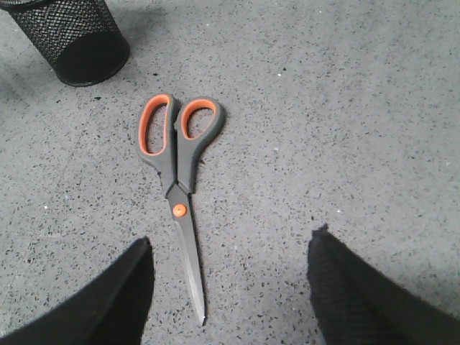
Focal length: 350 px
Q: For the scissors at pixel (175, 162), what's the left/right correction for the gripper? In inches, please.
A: left: 1.8 inches
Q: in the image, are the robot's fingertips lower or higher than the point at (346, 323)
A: higher
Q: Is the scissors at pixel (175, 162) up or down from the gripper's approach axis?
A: down
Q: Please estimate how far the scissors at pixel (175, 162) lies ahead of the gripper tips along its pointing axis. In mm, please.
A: 172 millimeters
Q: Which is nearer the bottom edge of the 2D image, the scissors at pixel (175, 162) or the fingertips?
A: the fingertips
